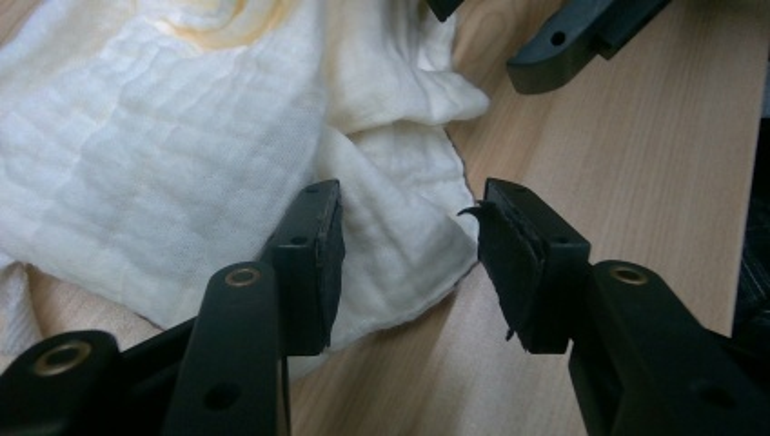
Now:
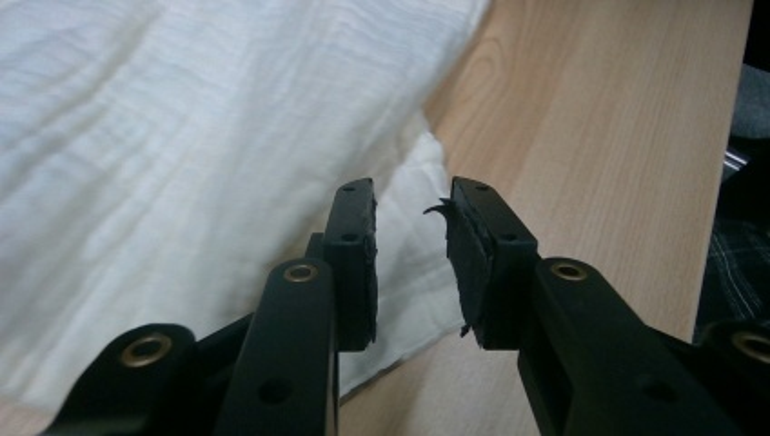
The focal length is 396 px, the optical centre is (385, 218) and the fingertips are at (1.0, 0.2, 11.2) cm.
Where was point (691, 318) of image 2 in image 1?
[729, 305]
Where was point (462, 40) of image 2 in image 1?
out of view
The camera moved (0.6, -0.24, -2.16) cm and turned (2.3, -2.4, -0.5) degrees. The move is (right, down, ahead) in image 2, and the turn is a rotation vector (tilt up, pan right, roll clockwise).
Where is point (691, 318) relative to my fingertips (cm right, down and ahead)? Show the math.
Same point in image 1: (729, 305)
Lens distortion: small
With the camera's turn undone = (729, 305) rotated by (-2.3, 2.4, 0.5) degrees = (762, 329)
Parallax in x = 762 - 691 = 71 px
Pixels from centre = 762 - 385 = 377 px
Depth = (focal length × move right - pixels from centre × move ahead) / parallax = (396 × 0.6 - 377 × (-2.16)) / 71 = (237.6 - (-814.32)) / 71 = 1051.92 / 71 = 14.8 cm
Right of the camera ≈ 11.6 cm
Down from the camera ≈ 3.8 cm
From the fingertips = (right, down, depth) - fingertips = (11.6, 3.8, 14.8) - (1.0, 0.2, 11.2) = (10.6, 3.6, 3.6) cm
Between the fingers? no
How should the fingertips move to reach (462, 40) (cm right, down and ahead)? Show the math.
Same point in image 1: out of view, so can't triangulate
Depth by eye ≈ 18.6 cm
Right of the camera = (x - centre x) × depth / focal length = (462 - 385) × 18.6 / 396 = 3.6 cm
Down from the camera = (y - centre y) × depth / focal length = (40 - 218) × 18.6 / 396 = -8.4 cm
From the fingertips = (right, down, depth) - fingertips = (3.6, -8.4, 18.6) - (1.0, 0.2, 11.2) = (2.6, -8.6, 7.4) cm
Between the fingers? no
